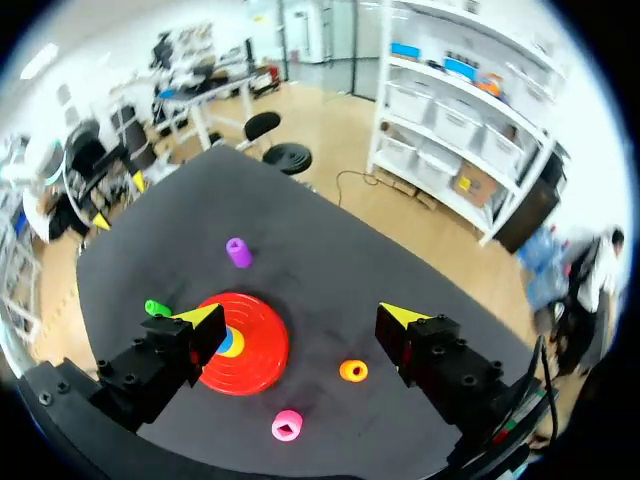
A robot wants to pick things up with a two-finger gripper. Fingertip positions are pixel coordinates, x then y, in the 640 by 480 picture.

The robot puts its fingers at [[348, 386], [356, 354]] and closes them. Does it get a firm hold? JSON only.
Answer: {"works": true}

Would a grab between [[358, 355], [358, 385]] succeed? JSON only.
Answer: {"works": true}

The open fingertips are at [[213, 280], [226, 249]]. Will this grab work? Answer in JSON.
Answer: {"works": false, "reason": "slips"}

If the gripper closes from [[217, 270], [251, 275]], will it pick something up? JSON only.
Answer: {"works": false, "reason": "misses"}

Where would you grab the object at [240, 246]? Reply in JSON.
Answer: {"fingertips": [[228, 262], [253, 247]]}

